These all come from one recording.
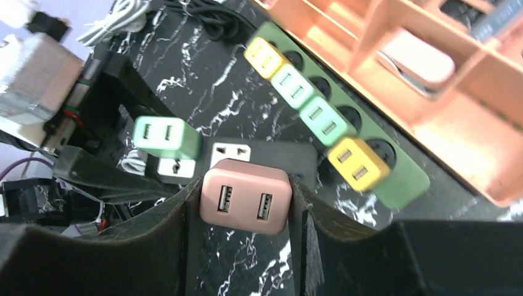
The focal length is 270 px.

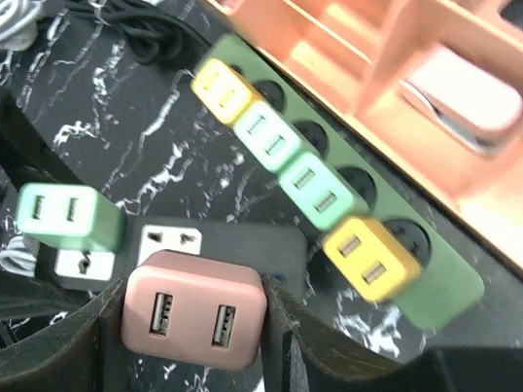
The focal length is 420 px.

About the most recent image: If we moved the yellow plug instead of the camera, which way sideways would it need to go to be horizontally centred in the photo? left
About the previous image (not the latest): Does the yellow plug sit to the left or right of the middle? right
